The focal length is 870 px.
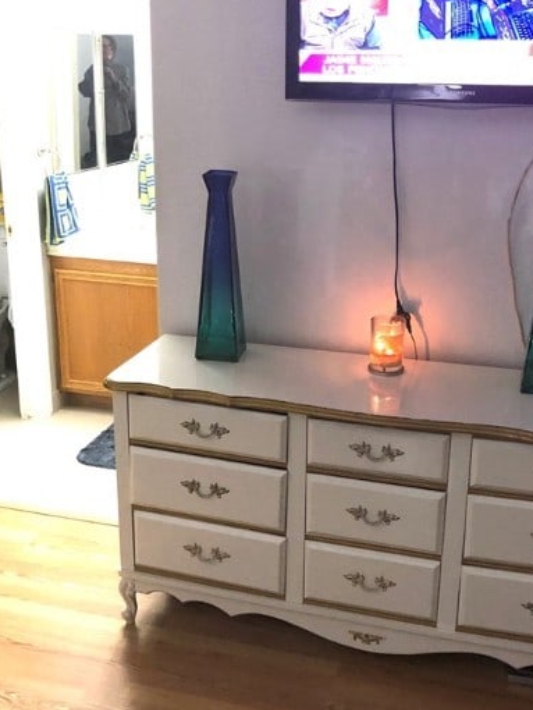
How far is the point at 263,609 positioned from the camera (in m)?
2.39

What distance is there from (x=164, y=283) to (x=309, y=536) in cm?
91

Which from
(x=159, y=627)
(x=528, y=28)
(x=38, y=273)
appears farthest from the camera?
(x=38, y=273)

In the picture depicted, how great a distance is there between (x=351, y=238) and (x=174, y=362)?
0.61 m

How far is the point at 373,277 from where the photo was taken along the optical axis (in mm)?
2490

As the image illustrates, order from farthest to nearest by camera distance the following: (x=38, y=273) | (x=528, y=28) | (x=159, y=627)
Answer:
(x=38, y=273) > (x=159, y=627) > (x=528, y=28)

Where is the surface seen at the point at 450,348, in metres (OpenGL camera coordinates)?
(0.52, 0.02, -2.48)

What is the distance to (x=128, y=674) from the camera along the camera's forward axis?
2.31 meters

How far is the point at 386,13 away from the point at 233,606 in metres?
1.62

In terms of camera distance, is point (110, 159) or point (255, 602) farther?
point (110, 159)

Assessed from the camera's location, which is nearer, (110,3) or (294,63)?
(294,63)

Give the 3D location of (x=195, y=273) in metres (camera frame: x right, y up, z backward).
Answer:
(-0.22, 0.25, -2.65)

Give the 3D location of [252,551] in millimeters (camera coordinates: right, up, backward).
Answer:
(-37, -526, -2334)

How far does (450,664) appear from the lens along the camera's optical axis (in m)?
2.38

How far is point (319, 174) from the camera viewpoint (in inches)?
96.5

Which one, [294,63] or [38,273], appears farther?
[38,273]

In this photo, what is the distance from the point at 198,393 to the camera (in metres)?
2.25

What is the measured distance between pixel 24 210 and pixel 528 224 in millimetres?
2107

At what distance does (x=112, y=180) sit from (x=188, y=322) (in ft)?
5.11

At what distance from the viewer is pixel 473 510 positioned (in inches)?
84.1

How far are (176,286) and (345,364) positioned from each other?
0.60 m

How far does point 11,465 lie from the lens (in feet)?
11.3

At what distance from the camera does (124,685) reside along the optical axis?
7.46ft
